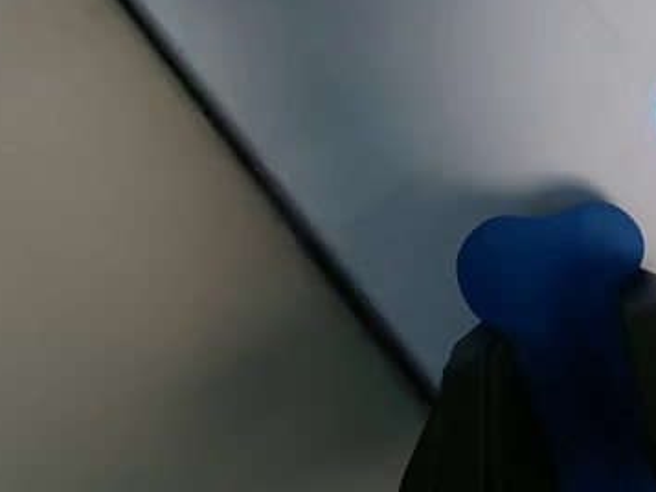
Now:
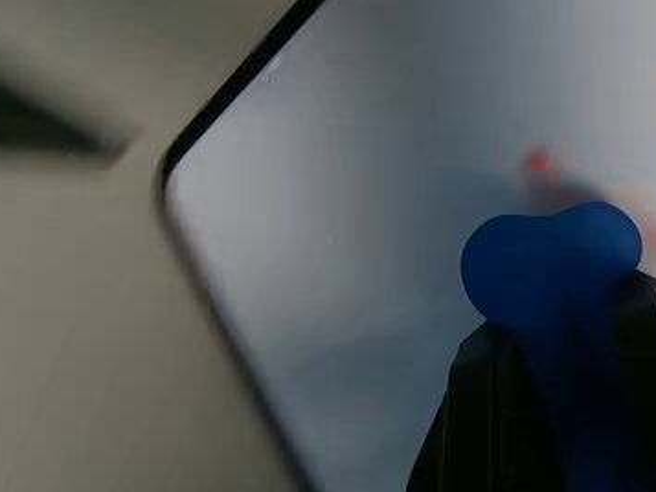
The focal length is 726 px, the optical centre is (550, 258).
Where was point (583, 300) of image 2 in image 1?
moved
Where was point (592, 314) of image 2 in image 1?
moved
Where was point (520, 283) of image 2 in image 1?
moved
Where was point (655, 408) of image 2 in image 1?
on the gripper
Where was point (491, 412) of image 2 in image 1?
on the gripper
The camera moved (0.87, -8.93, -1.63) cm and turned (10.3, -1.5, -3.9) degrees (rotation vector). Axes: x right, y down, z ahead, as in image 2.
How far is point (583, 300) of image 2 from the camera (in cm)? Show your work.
Same point in image 1: it moved, so can't triangulate
Estimated depth ≈ 12.1 cm
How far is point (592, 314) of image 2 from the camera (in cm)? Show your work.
Same point in image 1: it moved, so can't triangulate
Estimated depth ≈ 12.0 cm
